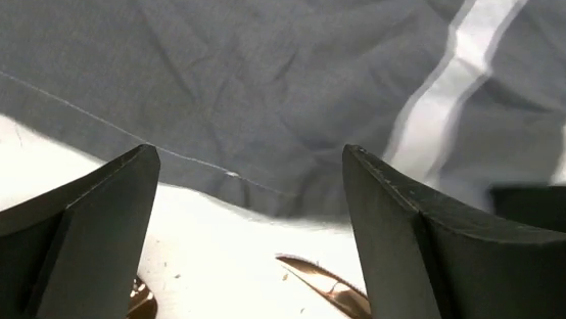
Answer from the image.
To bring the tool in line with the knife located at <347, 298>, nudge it right.
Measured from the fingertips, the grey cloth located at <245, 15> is 5.2 inches away.
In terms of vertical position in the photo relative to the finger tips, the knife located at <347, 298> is further down.
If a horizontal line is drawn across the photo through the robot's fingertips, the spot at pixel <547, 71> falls above it.
